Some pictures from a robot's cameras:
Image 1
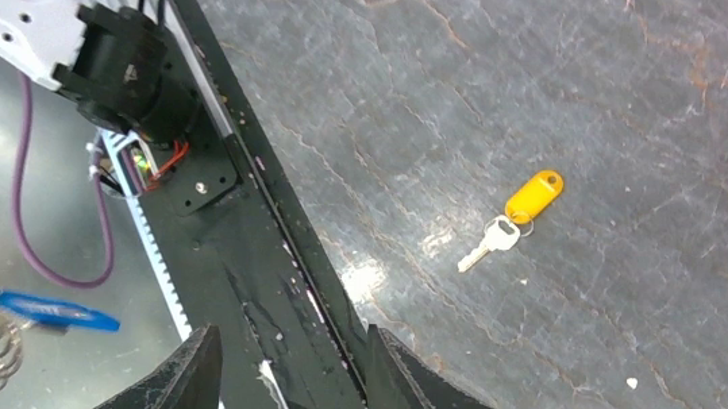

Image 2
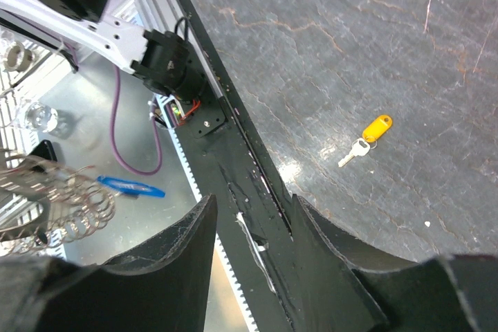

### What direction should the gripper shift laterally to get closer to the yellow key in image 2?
right

